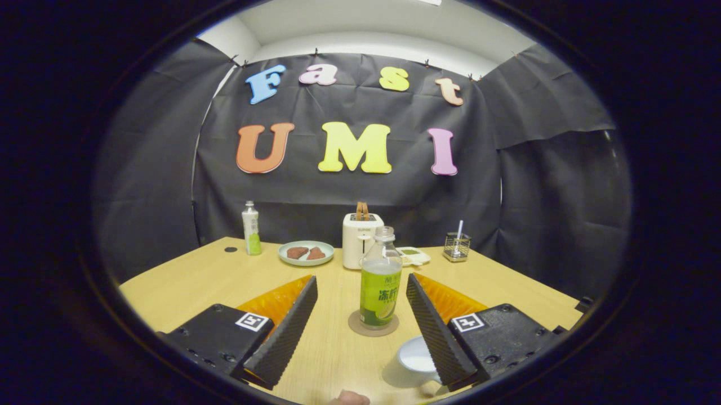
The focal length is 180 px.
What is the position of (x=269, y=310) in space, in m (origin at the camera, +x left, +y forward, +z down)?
(0.058, 0.080, 0.073)

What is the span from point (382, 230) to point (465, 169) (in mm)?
853

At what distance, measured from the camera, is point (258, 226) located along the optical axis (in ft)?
2.36

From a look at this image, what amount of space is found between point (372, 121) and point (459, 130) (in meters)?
0.51

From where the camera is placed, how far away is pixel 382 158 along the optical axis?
0.81 m

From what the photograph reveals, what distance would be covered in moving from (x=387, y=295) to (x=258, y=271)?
38.0 cm

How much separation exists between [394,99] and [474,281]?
3.342 feet

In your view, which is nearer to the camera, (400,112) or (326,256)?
(326,256)

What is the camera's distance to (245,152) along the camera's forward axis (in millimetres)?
698

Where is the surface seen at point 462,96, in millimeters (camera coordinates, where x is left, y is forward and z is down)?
(-662, 874, -861)

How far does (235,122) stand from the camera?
2.201 ft

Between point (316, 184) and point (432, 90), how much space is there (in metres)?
0.96

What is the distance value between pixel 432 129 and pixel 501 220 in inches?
29.26

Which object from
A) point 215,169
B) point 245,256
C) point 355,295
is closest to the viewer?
point 355,295

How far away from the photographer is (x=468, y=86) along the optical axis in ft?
2.85

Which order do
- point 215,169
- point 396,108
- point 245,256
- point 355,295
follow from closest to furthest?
1. point 355,295
2. point 245,256
3. point 215,169
4. point 396,108

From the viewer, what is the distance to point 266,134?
72.5 cm

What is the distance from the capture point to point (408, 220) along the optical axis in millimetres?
831

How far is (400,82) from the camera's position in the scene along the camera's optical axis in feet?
2.72

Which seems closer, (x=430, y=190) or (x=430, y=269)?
(x=430, y=269)

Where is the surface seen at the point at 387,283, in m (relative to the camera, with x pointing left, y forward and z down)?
(-0.031, 0.232, 0.124)

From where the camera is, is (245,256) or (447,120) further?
(447,120)

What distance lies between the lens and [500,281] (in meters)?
0.36
